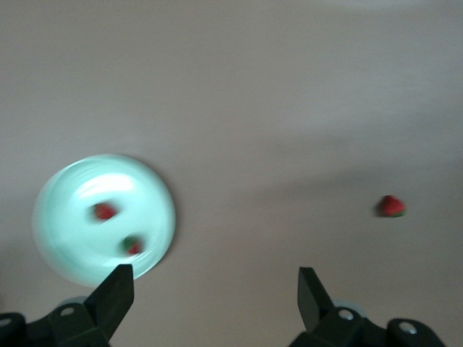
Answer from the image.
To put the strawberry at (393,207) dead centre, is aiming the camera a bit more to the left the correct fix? No.
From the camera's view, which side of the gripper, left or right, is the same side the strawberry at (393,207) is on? Right.
